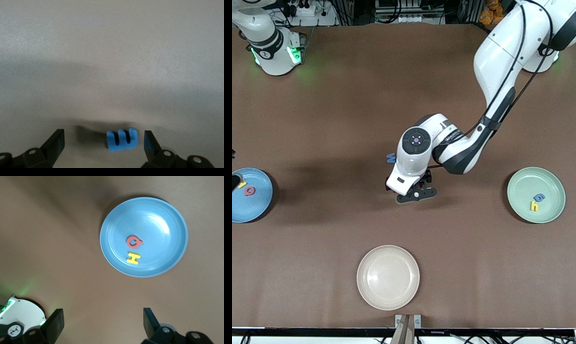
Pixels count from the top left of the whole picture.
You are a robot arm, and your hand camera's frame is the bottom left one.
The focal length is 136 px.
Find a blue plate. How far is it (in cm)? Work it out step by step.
Location: (165, 215)
Opposite edges: (100, 237), (187, 237)
Apparent span = 187 - 100 = 87 px
Real span ≈ 19.5 cm
Depth = focal length × real span / apparent span = 136 × 19.5 / 87 = 30.5 cm
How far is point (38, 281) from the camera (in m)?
0.492
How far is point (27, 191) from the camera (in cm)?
32.5
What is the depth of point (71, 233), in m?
0.363
